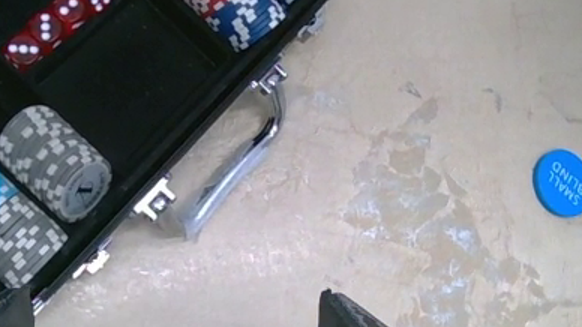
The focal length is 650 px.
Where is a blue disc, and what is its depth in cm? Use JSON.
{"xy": [563, 179], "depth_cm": 46.8}
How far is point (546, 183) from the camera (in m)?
0.463
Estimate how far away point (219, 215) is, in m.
0.393
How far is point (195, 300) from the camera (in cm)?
37.9
